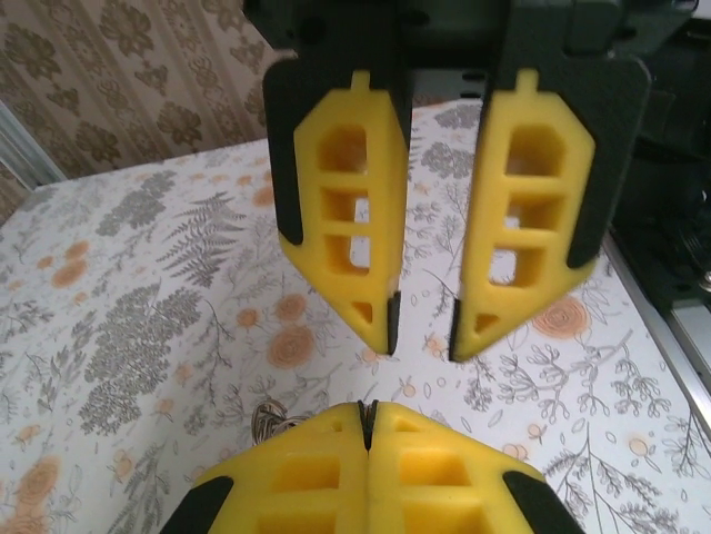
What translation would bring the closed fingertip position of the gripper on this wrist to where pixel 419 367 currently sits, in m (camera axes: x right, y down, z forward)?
(0.041, 0.036, 0.212)

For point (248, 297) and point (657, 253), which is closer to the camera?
point (657, 253)

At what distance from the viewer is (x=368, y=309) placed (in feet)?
0.343

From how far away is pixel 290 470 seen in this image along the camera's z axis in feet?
0.236

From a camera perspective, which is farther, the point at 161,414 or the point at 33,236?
the point at 33,236

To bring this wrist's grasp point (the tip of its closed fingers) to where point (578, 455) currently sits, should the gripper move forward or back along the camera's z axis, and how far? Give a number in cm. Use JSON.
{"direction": "forward", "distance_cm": 15.2}

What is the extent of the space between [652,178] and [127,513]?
0.427 m

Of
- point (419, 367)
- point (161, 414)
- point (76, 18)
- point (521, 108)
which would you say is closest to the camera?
point (521, 108)

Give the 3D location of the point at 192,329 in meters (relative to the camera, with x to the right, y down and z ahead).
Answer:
(-0.146, 0.054, 0.379)

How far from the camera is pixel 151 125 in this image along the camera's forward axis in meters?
0.645

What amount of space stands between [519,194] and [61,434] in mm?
390

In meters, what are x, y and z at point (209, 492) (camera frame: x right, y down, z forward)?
(-0.021, 0.031, 0.060)

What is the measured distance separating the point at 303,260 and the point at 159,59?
607 millimetres

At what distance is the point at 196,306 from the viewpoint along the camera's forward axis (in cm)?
39.9

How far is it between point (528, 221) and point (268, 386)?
269 mm

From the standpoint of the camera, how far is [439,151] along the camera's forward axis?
1.581 feet

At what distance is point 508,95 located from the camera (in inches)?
3.14

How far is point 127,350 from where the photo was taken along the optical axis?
0.379m

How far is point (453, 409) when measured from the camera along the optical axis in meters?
0.280

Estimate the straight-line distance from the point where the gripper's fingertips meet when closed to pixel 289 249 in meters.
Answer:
0.043

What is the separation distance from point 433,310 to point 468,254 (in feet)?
0.820

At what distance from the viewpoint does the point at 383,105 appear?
0.280 feet

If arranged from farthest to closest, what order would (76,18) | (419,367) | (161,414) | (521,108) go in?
(76,18), (161,414), (419,367), (521,108)

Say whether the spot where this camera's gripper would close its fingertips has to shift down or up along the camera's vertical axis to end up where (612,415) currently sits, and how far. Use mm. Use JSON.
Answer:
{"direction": "down", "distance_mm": 54}

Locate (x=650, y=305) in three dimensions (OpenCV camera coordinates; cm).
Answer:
(20.4, 2.6, 30.0)

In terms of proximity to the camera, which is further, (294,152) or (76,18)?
(76,18)

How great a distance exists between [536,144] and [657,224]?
0.310 metres
